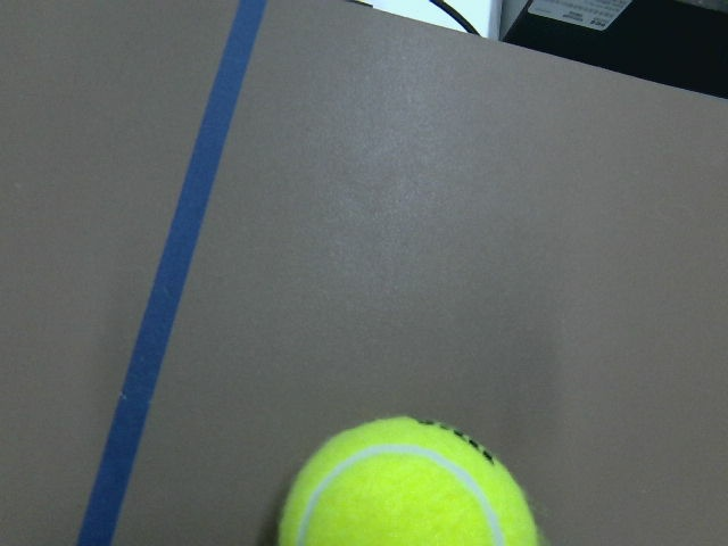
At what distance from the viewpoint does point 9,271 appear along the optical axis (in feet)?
0.564

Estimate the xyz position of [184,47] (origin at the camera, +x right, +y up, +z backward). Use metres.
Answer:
(-0.068, 0.084, -0.197)

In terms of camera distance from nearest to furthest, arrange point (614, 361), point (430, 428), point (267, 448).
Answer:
point (430, 428) → point (267, 448) → point (614, 361)

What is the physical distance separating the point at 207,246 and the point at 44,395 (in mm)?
69

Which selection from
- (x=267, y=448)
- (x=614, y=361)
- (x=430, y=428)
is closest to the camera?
(x=430, y=428)

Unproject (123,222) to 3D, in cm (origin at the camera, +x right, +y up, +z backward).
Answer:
(-8.3, 1.7, -18.1)

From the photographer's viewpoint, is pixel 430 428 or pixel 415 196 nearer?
pixel 430 428

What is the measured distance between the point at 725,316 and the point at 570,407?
0.079 meters

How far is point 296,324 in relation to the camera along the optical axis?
18.3cm

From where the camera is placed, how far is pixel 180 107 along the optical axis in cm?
19.2

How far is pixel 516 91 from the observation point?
0.216 m

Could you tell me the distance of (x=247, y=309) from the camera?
18.1 cm

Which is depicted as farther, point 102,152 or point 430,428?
point 102,152

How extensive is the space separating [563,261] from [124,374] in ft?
0.535

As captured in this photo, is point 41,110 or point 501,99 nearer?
point 41,110

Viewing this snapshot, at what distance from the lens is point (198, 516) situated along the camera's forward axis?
0.544 ft

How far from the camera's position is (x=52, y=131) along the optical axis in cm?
18.3

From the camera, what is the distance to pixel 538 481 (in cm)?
18.1

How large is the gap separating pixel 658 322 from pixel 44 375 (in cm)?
22.0

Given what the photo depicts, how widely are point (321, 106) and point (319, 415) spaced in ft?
0.376

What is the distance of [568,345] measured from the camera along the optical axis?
7.71 inches

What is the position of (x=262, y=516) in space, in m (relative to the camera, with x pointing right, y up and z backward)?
(-0.033, -0.079, -0.169)
